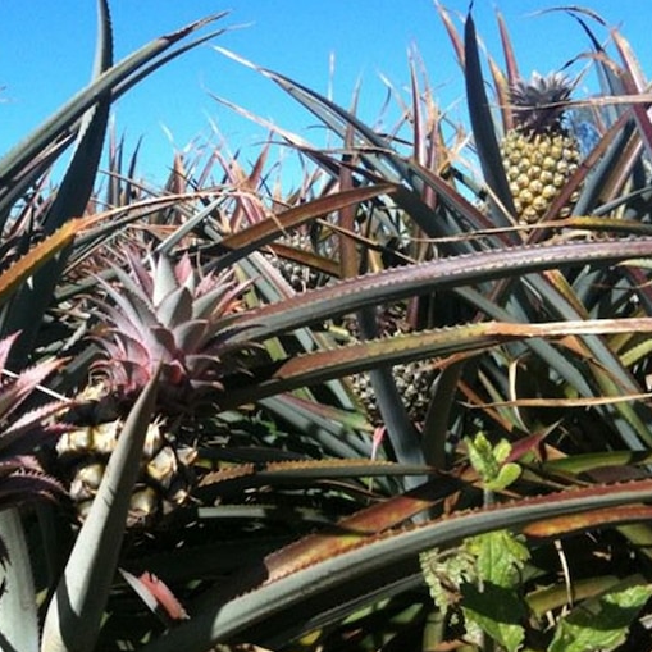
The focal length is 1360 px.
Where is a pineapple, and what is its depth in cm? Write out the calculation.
Location: (128, 361)
Edges: (82, 515), (187, 259)
Size in the image = √((187 − 82)² + (515 − 259)²) = 277 px
Real size ≈ 19.8 cm
Depth = focal length × real size ÷ size in the image = 1360 × 19.8 ÷ 277 = 97.2 cm
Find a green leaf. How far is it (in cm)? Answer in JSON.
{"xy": [94, 561], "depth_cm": 85.5}
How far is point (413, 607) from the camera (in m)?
1.199
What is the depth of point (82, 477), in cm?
95.6
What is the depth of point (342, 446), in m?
1.259
